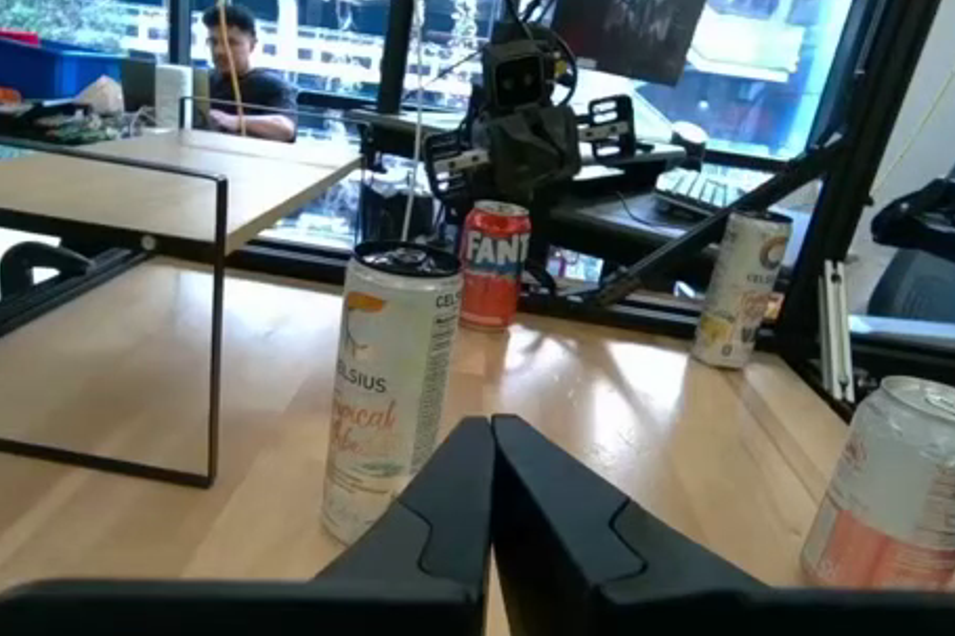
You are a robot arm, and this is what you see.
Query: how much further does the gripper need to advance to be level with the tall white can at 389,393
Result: Looks like 19.4 centimetres.
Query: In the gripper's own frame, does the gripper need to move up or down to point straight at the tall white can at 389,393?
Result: The gripper should go down.
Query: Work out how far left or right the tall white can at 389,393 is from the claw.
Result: 2.6 centimetres to the left, roughly.
